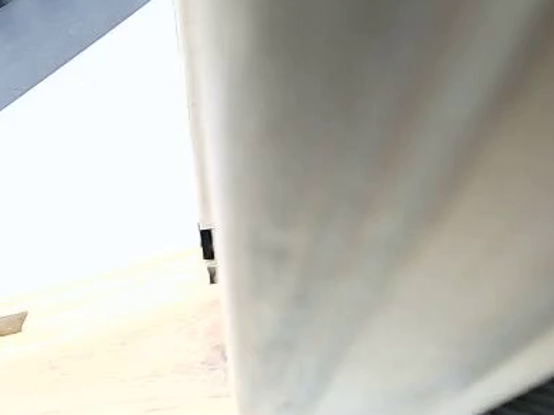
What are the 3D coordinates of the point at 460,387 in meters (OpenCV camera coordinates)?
(0.029, 0.029, 0.074)

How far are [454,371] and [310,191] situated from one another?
0.036 meters

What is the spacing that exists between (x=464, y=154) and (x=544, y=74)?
0.040 ft

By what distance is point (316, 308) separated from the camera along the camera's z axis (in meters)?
0.075

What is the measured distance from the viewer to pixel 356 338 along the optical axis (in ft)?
0.247

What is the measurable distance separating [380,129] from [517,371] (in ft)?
0.134

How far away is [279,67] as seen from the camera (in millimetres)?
76

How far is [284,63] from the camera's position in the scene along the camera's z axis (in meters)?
0.075

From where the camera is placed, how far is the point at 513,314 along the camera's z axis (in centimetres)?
6.6

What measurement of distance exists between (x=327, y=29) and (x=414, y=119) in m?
0.019

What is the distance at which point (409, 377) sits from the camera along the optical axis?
0.076m

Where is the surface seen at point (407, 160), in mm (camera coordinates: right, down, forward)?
(18, -7, 65)

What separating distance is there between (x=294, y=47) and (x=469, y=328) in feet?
0.167

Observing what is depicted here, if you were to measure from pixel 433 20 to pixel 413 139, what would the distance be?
0.018 metres

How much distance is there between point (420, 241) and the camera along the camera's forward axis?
0.067m

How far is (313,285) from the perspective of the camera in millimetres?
73

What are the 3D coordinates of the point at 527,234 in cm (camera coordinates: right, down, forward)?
(3.2, 0.4, 6.1)

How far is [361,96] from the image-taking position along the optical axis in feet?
0.219
